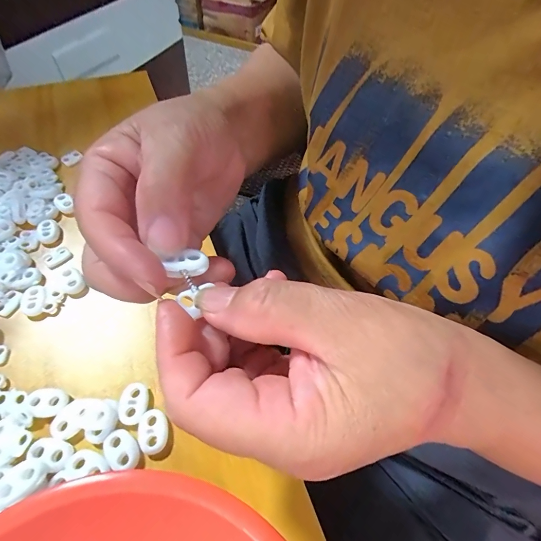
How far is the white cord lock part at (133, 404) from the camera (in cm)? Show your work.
Opposite edges: (142, 383), (125, 425)
Real size ~ 2.6 cm
Size in pixels = sqrt((142 - 125)**2 + (425 - 383)**2) = 45 px
Focal length ~ 330 px
Distance from the camera = focal length * real size / size in pixels = 330 * 2.6 / 45 = 19.1 cm
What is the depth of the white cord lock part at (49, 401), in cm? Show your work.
Opposite edges: (23, 402), (69, 402)
Real size ~ 2.6 cm
Size in pixels = 69 - 23 = 46 px
Distance from the camera = focal length * real size / size in pixels = 330 * 2.6 / 46 = 18.7 cm
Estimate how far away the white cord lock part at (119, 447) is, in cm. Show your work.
Opposite edges: (121, 429), (121, 470)
Real size ~ 2.2 cm
Size in pixels = 470 - 429 = 41 px
Distance from the camera = focal length * real size / size in pixels = 330 * 2.2 / 41 = 17.7 cm
